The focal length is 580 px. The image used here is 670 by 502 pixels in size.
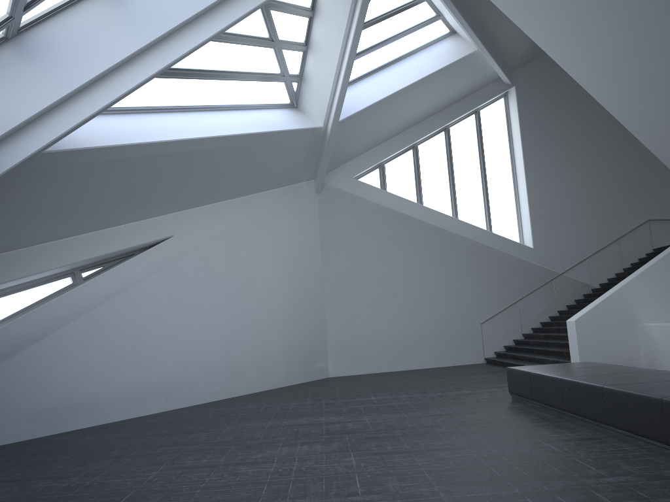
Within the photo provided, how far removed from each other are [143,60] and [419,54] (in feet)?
36.0

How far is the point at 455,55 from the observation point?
711 inches

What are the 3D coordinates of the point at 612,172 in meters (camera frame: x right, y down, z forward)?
(10.27, -2.89, 21.45)

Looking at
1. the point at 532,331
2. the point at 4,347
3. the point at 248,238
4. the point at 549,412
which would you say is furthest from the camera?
the point at 532,331

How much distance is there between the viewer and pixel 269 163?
14884 millimetres

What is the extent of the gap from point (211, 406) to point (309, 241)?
257 inches

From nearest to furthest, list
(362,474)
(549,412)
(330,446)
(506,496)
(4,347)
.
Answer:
(506,496) → (362,474) → (330,446) → (549,412) → (4,347)

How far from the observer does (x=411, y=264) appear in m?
18.5

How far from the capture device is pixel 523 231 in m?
20.4

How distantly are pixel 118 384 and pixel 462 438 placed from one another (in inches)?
264

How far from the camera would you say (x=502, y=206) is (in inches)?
808

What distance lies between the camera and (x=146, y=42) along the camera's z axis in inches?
355

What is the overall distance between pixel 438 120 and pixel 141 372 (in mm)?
12942

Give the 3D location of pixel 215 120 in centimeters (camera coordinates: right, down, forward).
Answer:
(-267, -292, 1297)

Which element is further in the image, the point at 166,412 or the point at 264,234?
the point at 264,234

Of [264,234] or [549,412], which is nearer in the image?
[549,412]

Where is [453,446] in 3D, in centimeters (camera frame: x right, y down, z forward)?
(135, 224, 666)

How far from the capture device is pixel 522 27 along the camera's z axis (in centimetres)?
1285

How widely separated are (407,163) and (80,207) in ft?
38.8

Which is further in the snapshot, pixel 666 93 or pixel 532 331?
pixel 532 331

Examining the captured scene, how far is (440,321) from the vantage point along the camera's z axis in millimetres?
18485

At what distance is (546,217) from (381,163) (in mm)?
6212

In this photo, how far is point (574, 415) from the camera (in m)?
7.44
